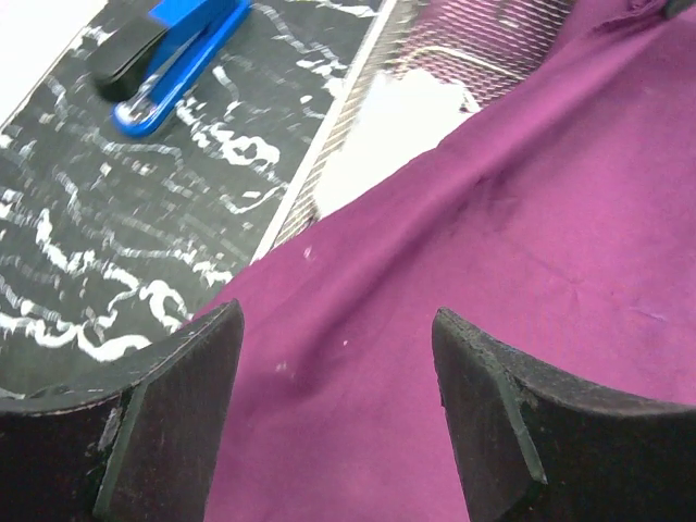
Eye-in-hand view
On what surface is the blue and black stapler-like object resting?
It is resting on the dark surface with white marbled veins.
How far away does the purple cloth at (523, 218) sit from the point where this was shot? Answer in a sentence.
The range from the camera to the purple cloth at (523, 218) is 27.1 centimetres.
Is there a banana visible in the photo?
No, there is not.
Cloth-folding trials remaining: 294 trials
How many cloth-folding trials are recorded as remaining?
There are 294 trials remaining.
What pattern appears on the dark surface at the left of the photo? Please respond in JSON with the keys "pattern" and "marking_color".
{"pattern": "marbled veins", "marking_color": "white"}
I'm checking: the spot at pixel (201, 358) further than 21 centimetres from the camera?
no
